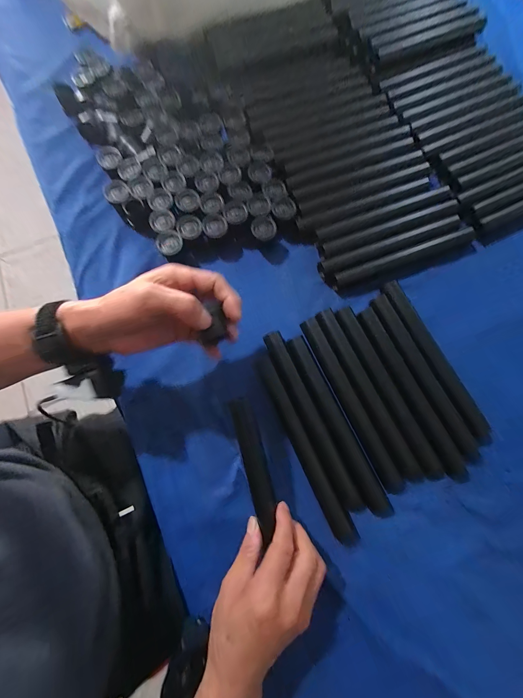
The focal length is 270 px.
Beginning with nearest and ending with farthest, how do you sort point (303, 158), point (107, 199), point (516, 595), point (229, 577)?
point (229, 577)
point (516, 595)
point (107, 199)
point (303, 158)

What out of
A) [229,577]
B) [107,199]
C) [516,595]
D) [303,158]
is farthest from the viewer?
[303,158]

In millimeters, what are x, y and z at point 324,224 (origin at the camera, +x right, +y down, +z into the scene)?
(92, -183, 405)

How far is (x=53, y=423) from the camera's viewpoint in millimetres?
395

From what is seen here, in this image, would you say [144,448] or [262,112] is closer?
[144,448]

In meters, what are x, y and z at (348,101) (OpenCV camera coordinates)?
(0.149, -0.428, 0.484)

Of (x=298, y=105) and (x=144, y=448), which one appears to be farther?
(x=298, y=105)

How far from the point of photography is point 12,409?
425 millimetres

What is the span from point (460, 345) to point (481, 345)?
29mm

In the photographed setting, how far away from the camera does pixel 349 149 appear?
0.46 m

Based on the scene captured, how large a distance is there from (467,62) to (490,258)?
0.40 metres

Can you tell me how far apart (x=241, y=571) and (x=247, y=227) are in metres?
0.41

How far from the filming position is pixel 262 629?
0.22m

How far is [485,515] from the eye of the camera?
12.68 inches

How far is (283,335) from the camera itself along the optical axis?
35.9 centimetres

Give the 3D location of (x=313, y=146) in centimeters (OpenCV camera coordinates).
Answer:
(8.4, -33.1, 45.5)

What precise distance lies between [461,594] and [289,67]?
32.11 inches

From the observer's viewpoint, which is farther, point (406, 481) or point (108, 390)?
point (406, 481)

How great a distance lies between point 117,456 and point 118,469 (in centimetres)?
1.7

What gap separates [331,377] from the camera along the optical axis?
369 millimetres

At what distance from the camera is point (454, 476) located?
33.1cm

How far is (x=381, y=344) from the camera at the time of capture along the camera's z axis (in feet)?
1.24

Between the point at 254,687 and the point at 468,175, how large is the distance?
0.69 m
